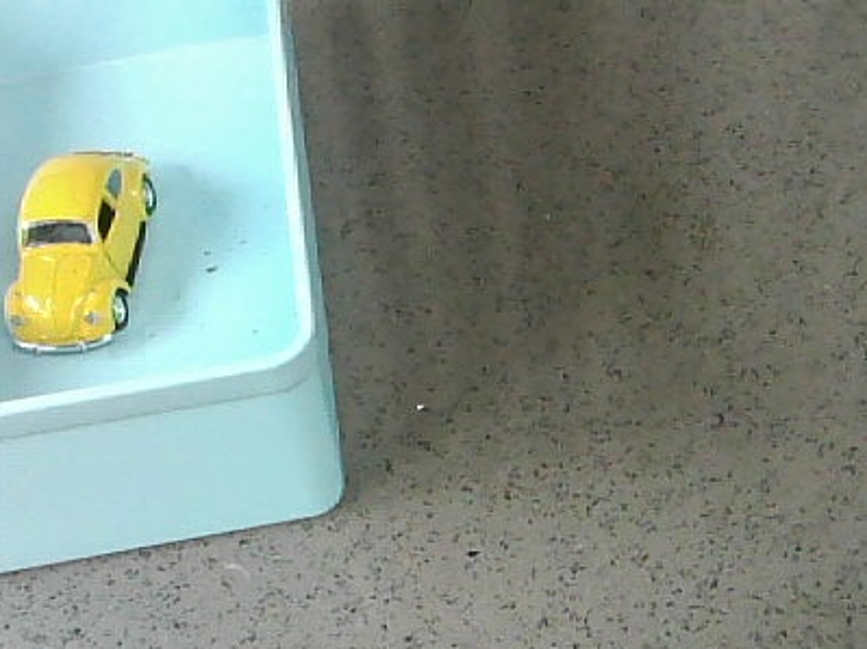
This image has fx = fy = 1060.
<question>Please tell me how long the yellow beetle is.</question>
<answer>About 8.9 cm</answer>
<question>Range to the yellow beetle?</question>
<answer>About 44.8 cm</answer>
